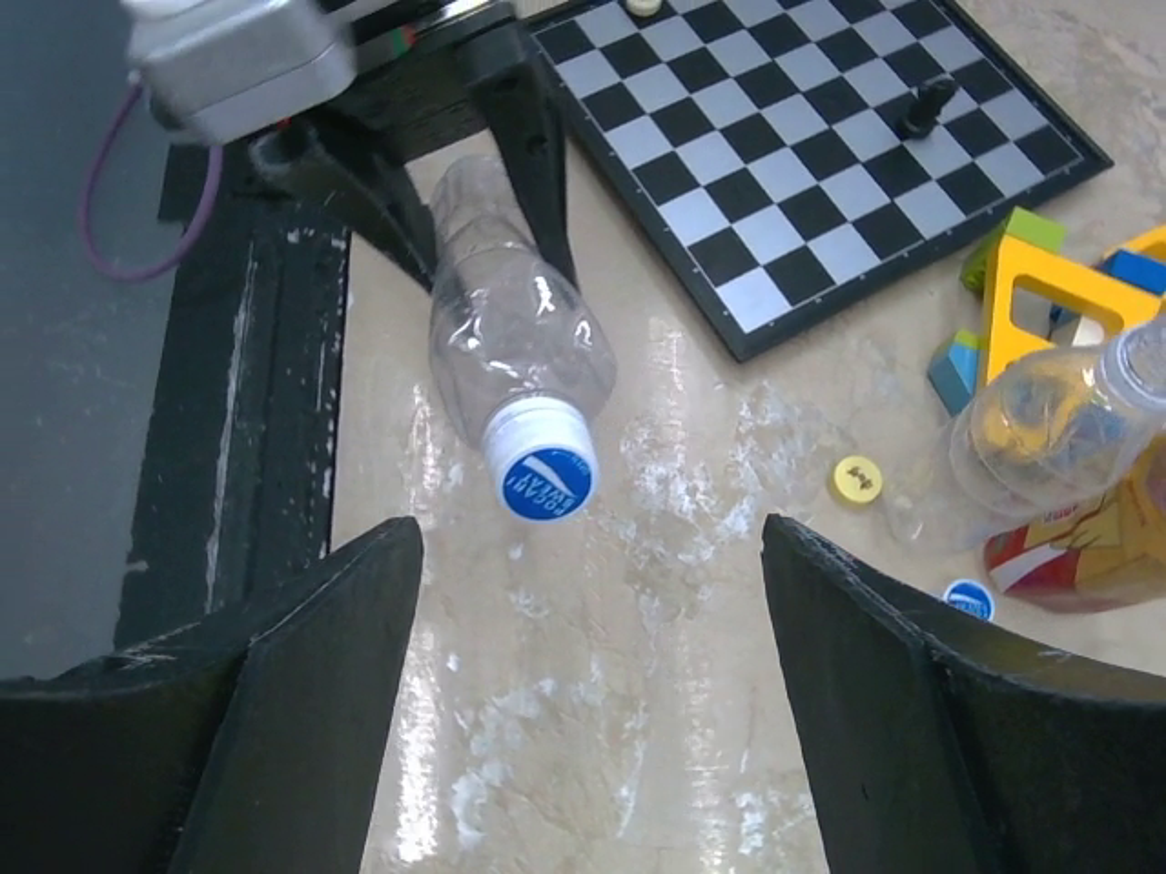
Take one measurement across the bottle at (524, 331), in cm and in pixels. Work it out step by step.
Actual span: about 5.7 cm
Opposite edges: (437, 384), (579, 299)
Span in the image = sqrt((579 - 437)^2 + (384 - 299)^2) = 165 px
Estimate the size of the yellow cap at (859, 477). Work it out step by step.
Actual span: about 3.0 cm
Opposite edges: (839, 498), (874, 463)
Span in the image = sqrt((874 - 839)^2 + (498 - 463)^2) = 49 px
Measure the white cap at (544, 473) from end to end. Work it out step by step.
Actual span: about 3.6 cm
Opposite edges: (524, 397), (557, 520)
Span in the image = sqrt((557 - 524)^2 + (520 - 397)^2) = 127 px
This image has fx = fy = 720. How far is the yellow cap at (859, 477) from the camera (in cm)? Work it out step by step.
Distance from the camera = focal length * actual span / span in the image = 720 * 3.0 / 49 = 44.1 cm
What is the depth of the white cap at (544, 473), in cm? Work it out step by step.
Distance from the camera = focal length * actual span / span in the image = 720 * 3.6 / 127 = 20.4 cm
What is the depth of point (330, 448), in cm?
43.1
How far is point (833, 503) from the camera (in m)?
0.428
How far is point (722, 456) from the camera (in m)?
0.437
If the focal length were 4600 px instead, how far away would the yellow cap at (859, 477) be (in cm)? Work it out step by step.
Distance from the camera = focal length * actual span / span in the image = 4600 * 3.0 / 49 = 281.6 cm
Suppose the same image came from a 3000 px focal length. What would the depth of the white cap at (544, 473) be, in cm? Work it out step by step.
Distance from the camera = focal length * actual span / span in the image = 3000 * 3.6 / 127 = 85.0 cm
